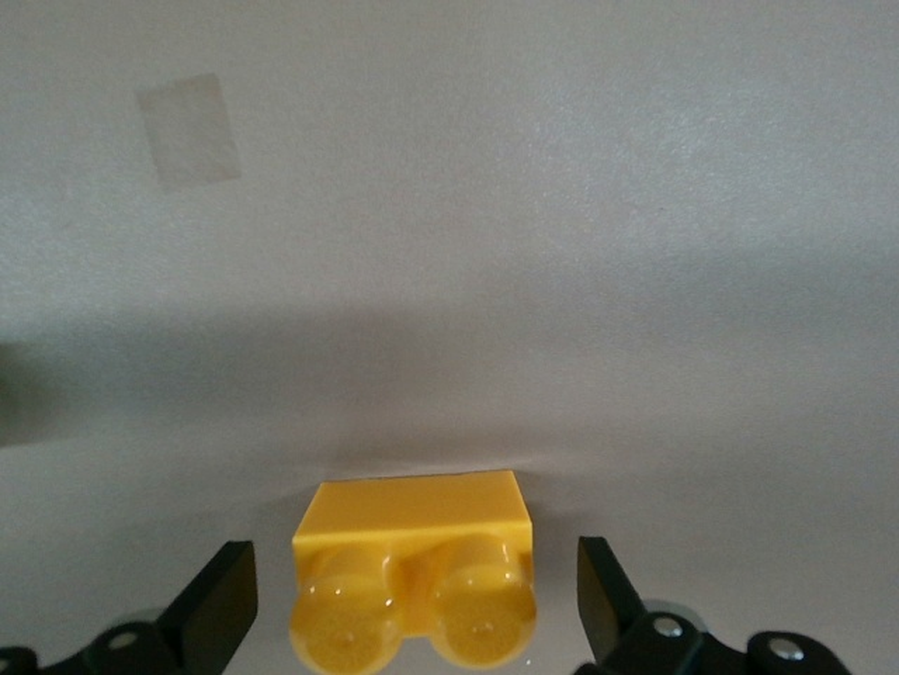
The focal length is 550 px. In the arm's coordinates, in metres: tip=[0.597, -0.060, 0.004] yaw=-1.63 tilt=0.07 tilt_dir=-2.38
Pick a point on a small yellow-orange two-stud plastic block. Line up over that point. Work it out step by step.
Small yellow-orange two-stud plastic block: pixel (416, 556)
Where the gripper would land: (419, 549)
Offset right in the picture ≈ -0.001 m
Offset up in the picture ≈ 0.010 m
Picture right, in the arm's axes = (cos(yaw), sin(yaw)) = (cos(-1.63), sin(-1.63)) = (-0.059, -0.998)
Picture up, in the arm's axes = (-sin(yaw), cos(yaw)) = (0.998, -0.059)
Move = offset right × picture right + offset up × picture up = -0.001 × (-0.059, -0.998) + 0.010 × (0.998, -0.059) = (0.010, 0.000) m
New position = tip + move = (0.597, -0.060) + (0.010, 0.000) = (0.607, -0.060) m
Length of the move = √(0.010² + 0.000²) = 0.010 m
Already lined up (within 0.02 m)? 0.010 < 0.02, so yes
